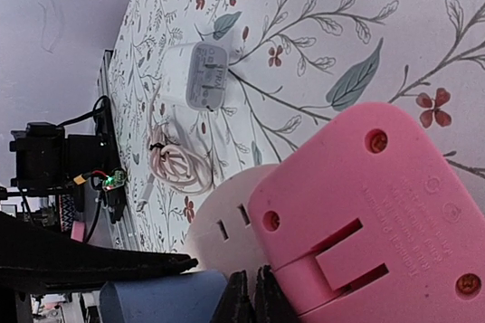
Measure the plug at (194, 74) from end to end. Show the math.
Physical span ≈ 3.8 cm
Edges: (190, 108), (198, 43)
Span in pixels = √((198 − 190)² + (108 − 43)²) = 65 px
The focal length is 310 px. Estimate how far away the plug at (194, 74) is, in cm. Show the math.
Depth = focal length × physical span ÷ span in pixels = 310 × 3.8 ÷ 65 = 18.1 cm
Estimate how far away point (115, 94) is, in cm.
43.7
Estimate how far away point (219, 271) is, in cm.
10.8
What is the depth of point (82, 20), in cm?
47.4
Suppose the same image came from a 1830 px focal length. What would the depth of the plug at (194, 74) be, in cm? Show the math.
Depth = focal length × physical span ÷ span in pixels = 1830 × 3.8 ÷ 65 = 107.0 cm
